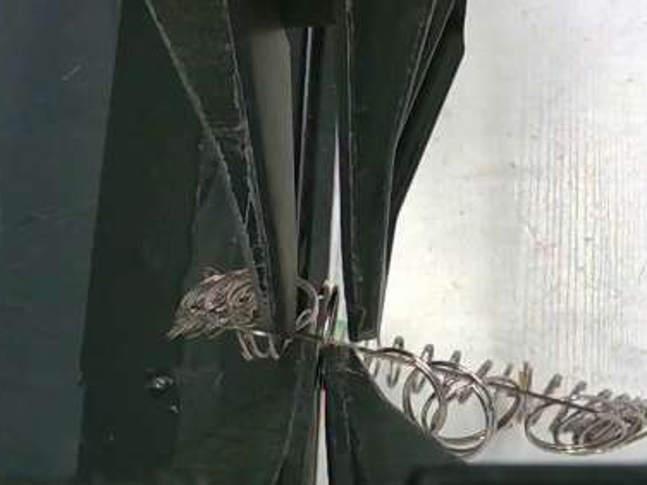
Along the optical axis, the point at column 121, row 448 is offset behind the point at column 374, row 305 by 27.5 centimeters.
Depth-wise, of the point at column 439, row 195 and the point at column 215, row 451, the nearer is the point at column 215, row 451.
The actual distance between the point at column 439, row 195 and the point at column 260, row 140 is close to 29.1 centimeters.
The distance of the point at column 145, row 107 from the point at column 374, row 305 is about 36.2 centimeters.
